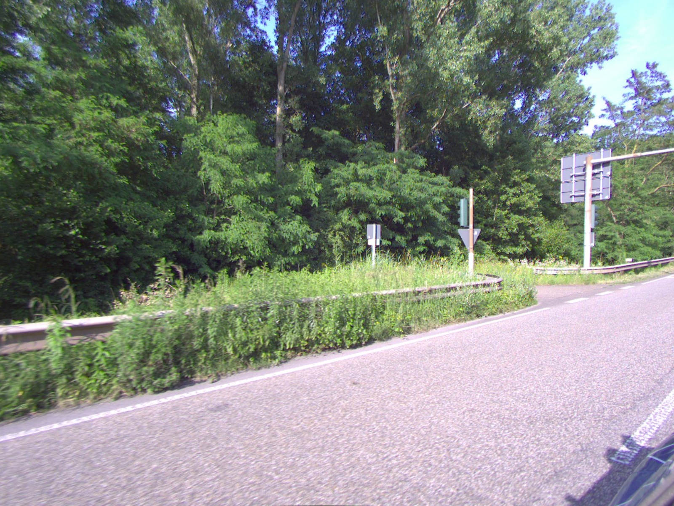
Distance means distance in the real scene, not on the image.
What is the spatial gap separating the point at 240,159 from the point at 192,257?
625cm

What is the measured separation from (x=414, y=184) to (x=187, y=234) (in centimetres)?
1384

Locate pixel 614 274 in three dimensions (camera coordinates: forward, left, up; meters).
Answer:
(19.88, -12.93, -0.95)

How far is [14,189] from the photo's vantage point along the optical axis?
11.4 m

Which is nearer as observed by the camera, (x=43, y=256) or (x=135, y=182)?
(x=43, y=256)

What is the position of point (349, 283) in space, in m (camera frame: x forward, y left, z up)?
(8.08, -0.23, -0.58)

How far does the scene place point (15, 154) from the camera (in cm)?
1203

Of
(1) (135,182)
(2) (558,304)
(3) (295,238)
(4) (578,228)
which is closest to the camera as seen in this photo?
(2) (558,304)

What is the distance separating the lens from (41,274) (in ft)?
41.4

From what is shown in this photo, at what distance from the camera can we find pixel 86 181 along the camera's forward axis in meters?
13.6

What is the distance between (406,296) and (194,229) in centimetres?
1354

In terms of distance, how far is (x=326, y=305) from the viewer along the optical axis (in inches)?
260

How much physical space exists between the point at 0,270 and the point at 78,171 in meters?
3.68

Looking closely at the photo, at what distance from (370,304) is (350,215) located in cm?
2015

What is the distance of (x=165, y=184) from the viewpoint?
18126 mm

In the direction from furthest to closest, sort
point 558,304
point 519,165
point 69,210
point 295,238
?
point 519,165, point 295,238, point 69,210, point 558,304

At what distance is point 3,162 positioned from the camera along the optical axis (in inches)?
504

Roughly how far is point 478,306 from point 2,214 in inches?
526

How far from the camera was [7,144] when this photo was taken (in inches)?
501

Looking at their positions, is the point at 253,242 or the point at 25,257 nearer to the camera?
the point at 25,257

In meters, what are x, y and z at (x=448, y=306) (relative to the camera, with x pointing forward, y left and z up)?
(8.96, -2.36, -1.09)

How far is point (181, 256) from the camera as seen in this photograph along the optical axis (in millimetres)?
18417

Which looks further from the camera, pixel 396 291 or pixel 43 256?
pixel 43 256
